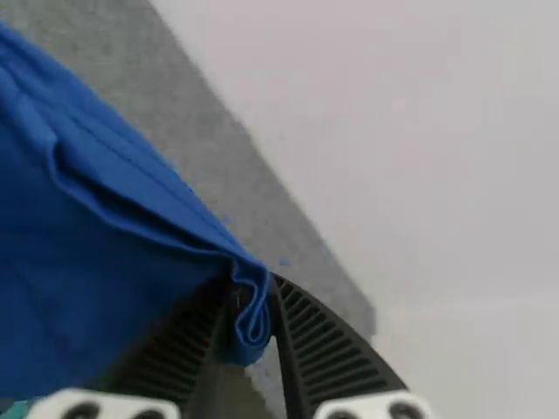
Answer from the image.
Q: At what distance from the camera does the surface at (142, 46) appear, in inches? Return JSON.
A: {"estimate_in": 16.6}
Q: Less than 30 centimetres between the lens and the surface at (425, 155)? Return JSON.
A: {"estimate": false}
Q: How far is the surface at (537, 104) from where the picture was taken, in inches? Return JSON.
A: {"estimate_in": 16.1}
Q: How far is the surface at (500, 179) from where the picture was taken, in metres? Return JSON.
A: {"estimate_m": 0.481}
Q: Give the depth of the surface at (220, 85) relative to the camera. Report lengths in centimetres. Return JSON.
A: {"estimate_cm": 49.1}
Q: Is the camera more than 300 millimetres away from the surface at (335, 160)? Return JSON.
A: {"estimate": true}
